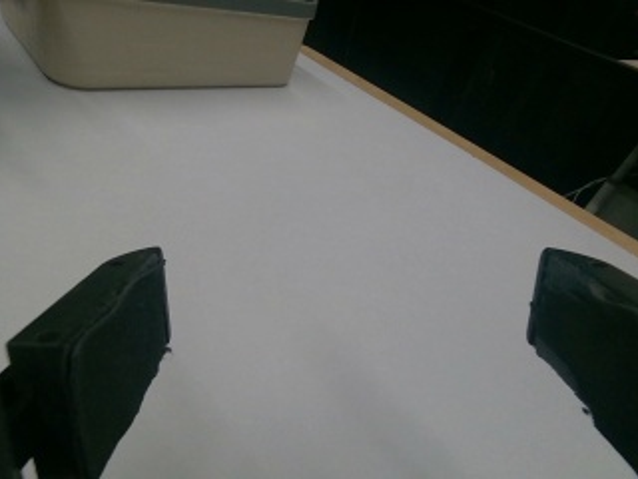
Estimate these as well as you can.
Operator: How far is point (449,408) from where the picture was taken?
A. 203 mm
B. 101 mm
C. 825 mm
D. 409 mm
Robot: A
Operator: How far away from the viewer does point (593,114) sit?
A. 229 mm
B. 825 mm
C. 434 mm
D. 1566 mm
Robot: D
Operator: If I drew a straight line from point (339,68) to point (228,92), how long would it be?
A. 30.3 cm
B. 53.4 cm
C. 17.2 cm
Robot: A
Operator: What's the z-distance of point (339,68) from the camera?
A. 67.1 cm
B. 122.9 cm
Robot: A
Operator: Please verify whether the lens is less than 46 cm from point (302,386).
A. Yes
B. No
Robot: A
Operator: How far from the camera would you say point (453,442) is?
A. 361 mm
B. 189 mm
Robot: B
